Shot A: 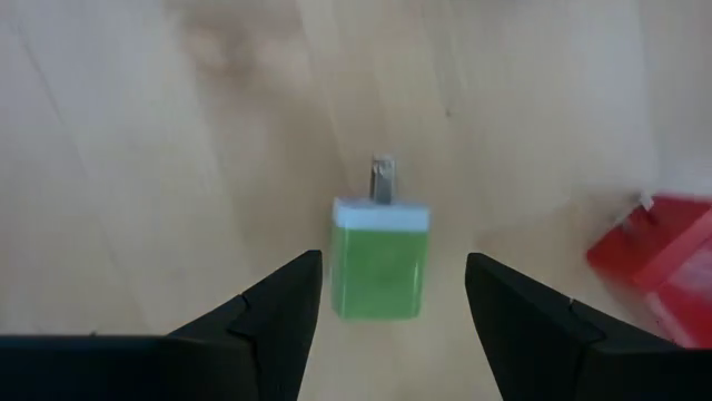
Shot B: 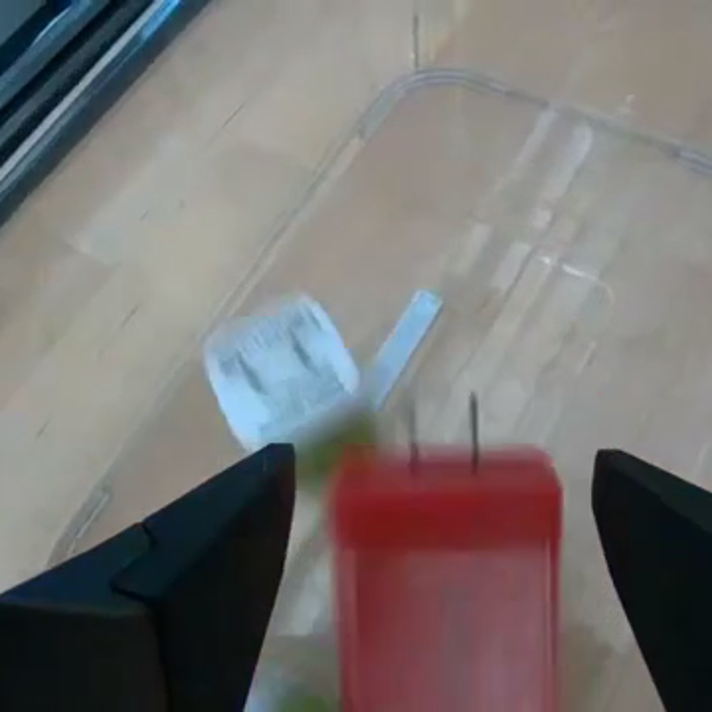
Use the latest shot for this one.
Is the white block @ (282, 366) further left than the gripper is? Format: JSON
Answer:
{"answer": true}
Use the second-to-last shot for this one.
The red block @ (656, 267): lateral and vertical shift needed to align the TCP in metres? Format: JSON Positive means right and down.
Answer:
{"right_m": 0.109, "down_m": 0.017}
